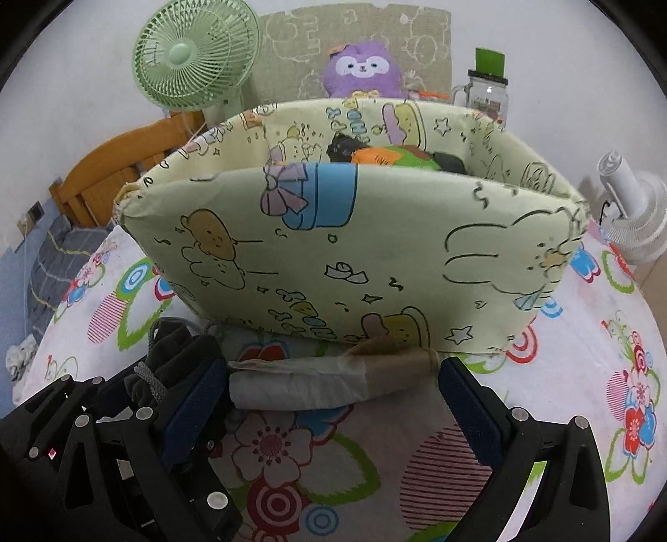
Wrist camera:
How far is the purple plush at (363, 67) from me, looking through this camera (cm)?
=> 31 centimeters
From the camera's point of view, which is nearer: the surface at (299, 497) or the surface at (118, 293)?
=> the surface at (299, 497)
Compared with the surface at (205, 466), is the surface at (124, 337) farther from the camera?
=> yes
